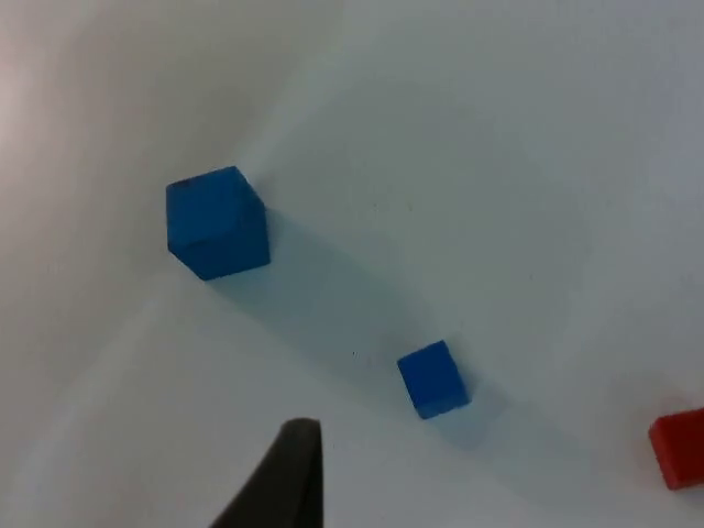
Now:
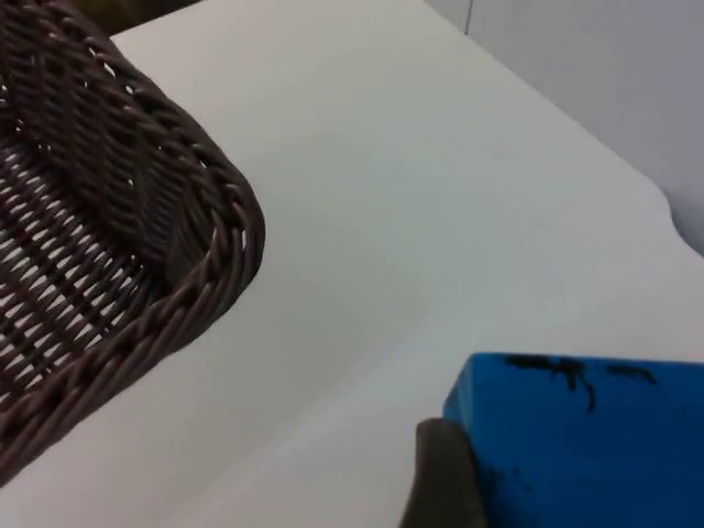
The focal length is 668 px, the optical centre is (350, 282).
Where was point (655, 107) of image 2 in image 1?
out of view
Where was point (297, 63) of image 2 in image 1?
out of view
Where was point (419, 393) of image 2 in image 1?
[336, 104]
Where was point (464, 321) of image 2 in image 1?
[365, 28]
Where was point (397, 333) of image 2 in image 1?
[303, 63]
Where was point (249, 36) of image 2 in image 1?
out of view
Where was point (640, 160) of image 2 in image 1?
out of view
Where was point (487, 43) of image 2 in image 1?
out of view
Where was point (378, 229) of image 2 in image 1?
out of view
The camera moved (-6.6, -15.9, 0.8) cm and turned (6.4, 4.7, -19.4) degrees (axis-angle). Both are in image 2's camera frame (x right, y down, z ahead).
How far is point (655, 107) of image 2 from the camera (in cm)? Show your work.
Same point in image 1: out of view, so can't triangulate
Depth ≈ 56.9 cm
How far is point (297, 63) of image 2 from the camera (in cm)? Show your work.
Same point in image 1: out of view, so can't triangulate
Depth ≈ 69.2 cm
